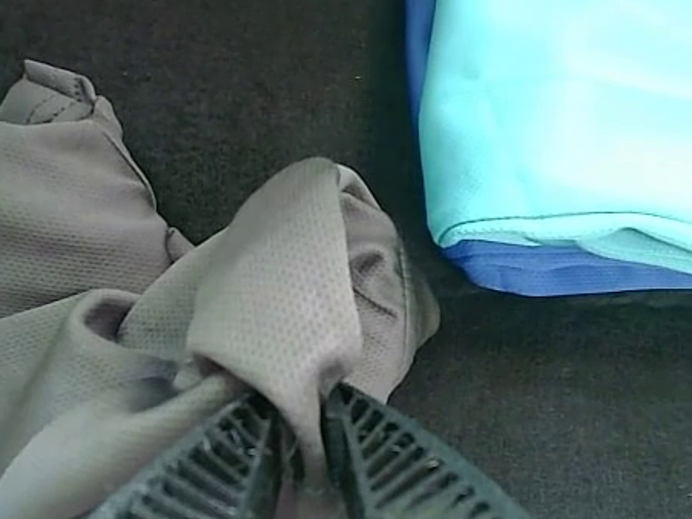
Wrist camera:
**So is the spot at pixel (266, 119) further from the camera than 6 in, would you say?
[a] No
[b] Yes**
b

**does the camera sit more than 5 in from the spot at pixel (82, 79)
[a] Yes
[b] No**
a

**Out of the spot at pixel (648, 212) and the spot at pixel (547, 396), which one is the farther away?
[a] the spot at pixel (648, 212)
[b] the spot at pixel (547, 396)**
b

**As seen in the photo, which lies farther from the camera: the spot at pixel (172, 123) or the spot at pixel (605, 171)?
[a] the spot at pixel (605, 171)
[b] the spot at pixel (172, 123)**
b

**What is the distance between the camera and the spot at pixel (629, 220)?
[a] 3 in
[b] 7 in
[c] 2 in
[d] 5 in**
b

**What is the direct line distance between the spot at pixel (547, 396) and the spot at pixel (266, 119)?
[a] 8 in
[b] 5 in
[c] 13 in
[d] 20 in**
b

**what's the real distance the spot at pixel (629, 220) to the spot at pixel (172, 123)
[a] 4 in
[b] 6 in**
b

